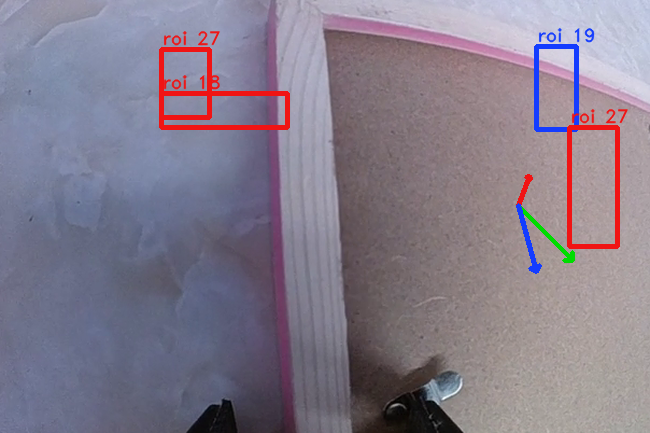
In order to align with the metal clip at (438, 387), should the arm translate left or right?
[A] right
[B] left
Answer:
[A] right
